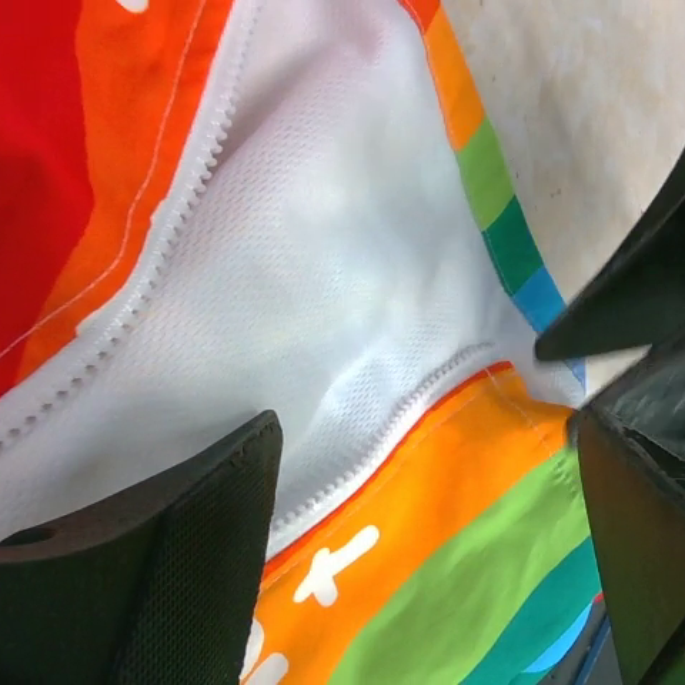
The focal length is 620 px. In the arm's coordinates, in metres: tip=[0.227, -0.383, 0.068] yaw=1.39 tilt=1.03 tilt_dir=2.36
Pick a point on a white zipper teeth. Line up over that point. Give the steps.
White zipper teeth: pixel (161, 257)
Spot straight below the gripper: (331, 399)
Error right in the picture ≈ -0.052 m
Error up in the picture ≈ 0.038 m
Picture right, in the arm's axes = (cos(yaw), sin(yaw)) = (cos(1.39), sin(1.39)) = (0.180, 0.984)
Picture up, in the arm's axes = (-sin(yaw), cos(yaw)) = (-0.984, 0.180)
Move = error right × picture right + error up × picture up = -0.052 × (0.180, 0.984) + 0.038 × (-0.984, 0.180) = (-0.047, -0.044) m
Goal = tip + move = (0.227, -0.383) + (-0.047, -0.044) = (0.180, -0.427) m
Length of the move = √((-0.047)² + (-0.044)²) = 0.064 m
Lined up to begin with (within 0.02 m)? 0.064 ≥ 0.02, so no
